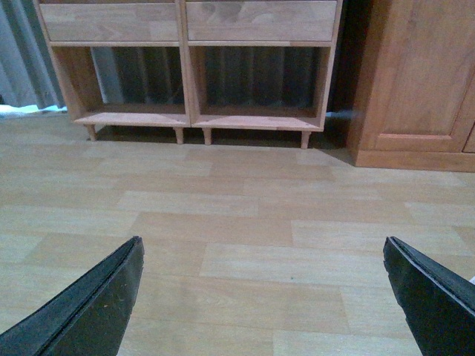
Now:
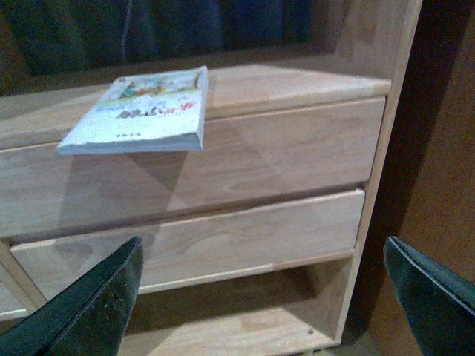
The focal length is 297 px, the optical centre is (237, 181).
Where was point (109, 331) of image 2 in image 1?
on the gripper
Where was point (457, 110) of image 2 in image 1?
out of view
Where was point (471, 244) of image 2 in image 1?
out of view
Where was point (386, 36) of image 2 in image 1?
out of view
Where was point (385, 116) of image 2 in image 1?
out of view
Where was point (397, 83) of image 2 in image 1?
out of view
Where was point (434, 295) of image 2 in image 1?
on the gripper
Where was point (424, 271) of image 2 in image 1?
on the gripper
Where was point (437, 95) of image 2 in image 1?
out of view
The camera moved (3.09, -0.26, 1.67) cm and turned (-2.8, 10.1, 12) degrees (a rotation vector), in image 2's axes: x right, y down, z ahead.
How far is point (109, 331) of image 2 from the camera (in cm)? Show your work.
In image 1: it moves with the camera, so can't triangulate
Estimated depth ≈ 7.9 cm
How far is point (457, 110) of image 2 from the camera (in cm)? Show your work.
In image 1: out of view, so can't triangulate
Estimated depth ≈ 40.9 cm
